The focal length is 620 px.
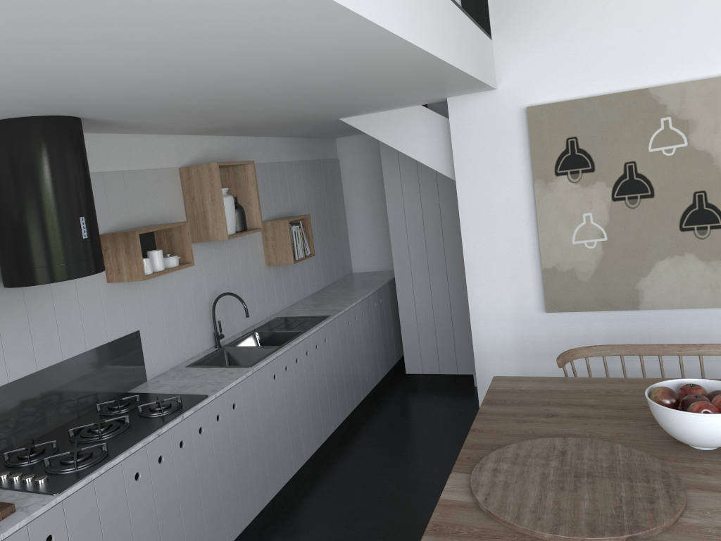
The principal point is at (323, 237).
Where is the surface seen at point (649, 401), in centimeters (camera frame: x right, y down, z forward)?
(105, 53, 201)

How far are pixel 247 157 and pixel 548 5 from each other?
2326 millimetres

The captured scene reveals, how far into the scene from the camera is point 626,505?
170 centimetres

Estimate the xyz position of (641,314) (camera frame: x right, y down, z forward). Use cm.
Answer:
(181, 44, 356)

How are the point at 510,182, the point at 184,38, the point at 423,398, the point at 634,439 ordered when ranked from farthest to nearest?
the point at 423,398
the point at 510,182
the point at 634,439
the point at 184,38

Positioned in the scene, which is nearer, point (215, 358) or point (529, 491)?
point (529, 491)

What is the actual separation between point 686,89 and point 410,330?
2905 mm

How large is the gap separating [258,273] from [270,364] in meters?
1.19

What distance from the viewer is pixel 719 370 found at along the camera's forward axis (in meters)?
3.44

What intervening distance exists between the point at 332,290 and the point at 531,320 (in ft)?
7.11

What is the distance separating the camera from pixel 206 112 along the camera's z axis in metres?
3.06

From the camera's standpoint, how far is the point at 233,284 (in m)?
4.41

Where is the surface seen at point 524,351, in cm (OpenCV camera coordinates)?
(124, 71, 385)

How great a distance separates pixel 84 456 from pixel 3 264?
852 mm

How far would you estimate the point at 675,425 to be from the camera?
1935 millimetres

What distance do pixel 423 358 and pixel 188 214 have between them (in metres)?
2.55

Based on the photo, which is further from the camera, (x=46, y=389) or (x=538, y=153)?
(x=538, y=153)

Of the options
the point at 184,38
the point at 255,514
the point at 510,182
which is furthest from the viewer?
the point at 510,182

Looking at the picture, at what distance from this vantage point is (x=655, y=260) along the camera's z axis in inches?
135

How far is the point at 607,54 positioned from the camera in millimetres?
3450

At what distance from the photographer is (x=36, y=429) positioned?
2828 mm

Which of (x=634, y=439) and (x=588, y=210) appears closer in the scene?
(x=634, y=439)

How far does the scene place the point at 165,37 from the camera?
1.55m
